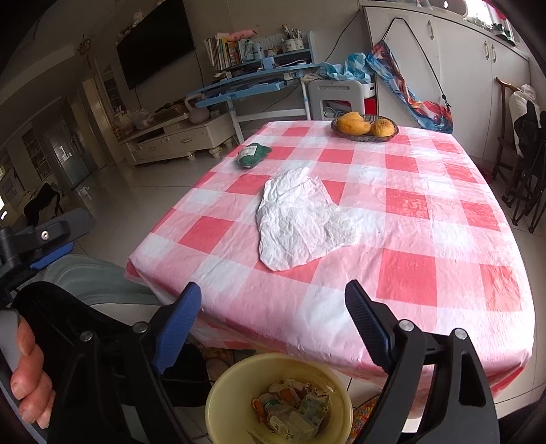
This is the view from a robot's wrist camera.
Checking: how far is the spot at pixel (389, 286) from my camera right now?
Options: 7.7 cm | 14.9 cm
14.9 cm
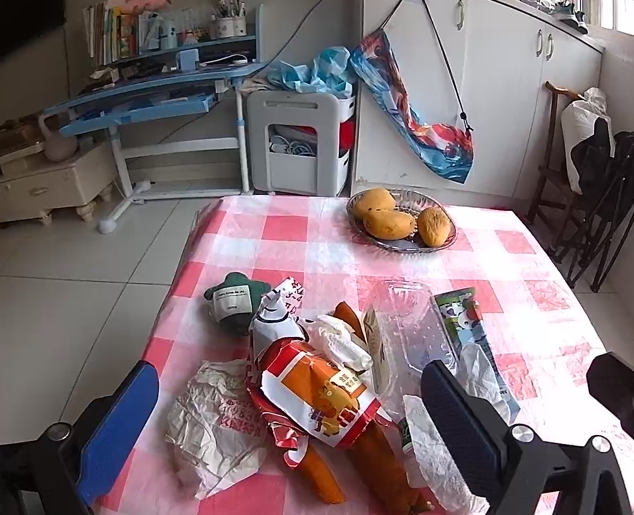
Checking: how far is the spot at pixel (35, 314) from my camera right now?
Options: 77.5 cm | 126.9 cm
77.5 cm
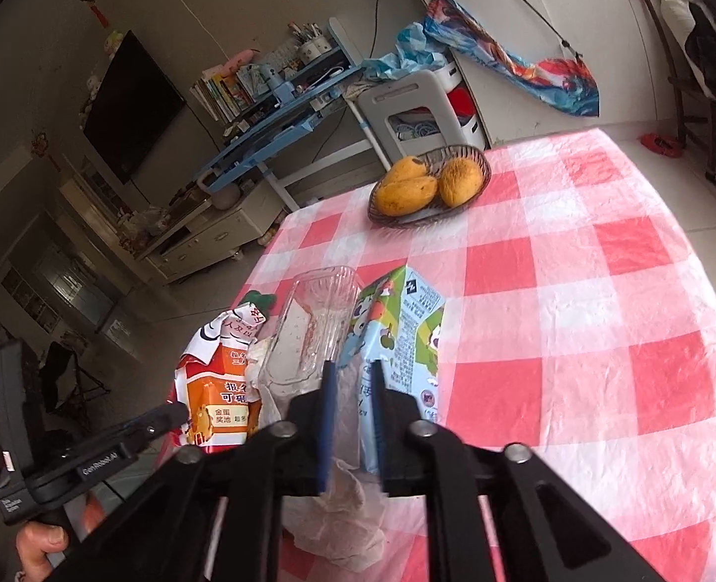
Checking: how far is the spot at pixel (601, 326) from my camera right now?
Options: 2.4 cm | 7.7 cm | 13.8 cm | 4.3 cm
13.8 cm
